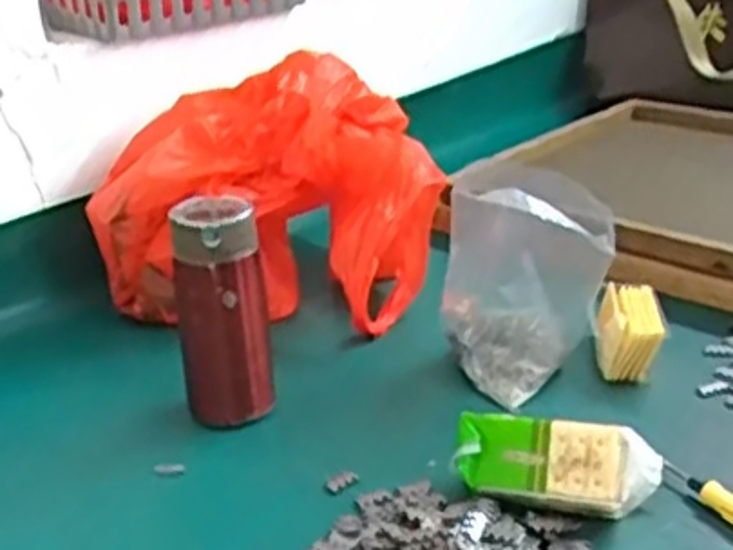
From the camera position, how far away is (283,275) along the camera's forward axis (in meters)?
0.898

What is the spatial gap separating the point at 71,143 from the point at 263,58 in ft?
0.739

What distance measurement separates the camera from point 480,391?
758 mm

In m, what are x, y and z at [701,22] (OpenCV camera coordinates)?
(0.415, -0.313, 1.246)

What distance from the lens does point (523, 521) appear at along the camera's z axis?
0.600 m

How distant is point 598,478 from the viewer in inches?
23.55

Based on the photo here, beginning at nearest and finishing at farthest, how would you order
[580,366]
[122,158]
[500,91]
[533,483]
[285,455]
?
1. [533,483]
2. [285,455]
3. [580,366]
4. [122,158]
5. [500,91]

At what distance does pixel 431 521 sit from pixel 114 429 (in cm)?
26.8

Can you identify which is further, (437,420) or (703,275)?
(703,275)

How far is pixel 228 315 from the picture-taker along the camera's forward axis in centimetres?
69.9

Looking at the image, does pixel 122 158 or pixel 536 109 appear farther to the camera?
pixel 536 109

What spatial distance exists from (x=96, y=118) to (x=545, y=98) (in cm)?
62.9

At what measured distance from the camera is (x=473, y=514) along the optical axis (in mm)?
589

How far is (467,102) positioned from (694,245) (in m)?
0.488

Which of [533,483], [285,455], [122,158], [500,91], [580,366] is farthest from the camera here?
[500,91]

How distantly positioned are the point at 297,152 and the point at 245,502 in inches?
12.65

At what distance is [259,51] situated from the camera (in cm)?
101.6

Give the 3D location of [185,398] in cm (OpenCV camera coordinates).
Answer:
(-13.7, 9.4, 76.1)

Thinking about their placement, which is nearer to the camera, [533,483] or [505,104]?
[533,483]

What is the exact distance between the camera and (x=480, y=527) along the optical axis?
1.909ft

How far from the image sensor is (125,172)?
0.863 metres

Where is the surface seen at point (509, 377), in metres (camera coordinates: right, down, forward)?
(0.108, 0.077, 0.757)

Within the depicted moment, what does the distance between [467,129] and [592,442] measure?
74.8 centimetres
